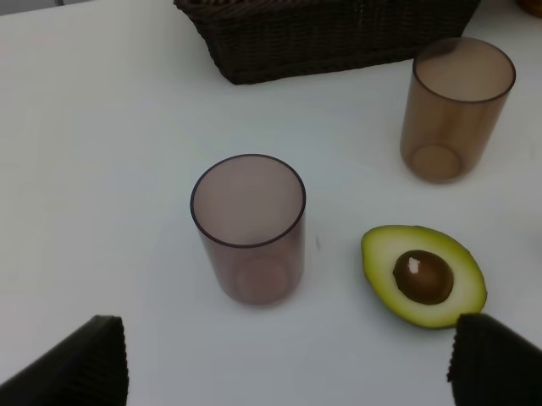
A grasp on the halved green avocado requires a jaw opening of about 7.6 cm.
The camera sees the translucent brownish-pink cup at a depth of 39.7 cm.
